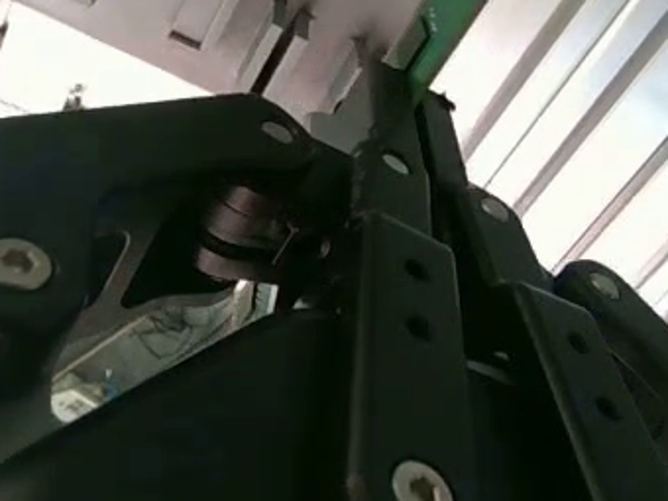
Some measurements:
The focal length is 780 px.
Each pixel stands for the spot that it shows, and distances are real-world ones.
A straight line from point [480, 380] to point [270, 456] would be 33 millimeters long.
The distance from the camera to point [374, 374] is 77 millimeters.
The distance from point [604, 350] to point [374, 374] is 38 millimeters.
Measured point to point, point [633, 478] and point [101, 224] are 65 millimeters apart.
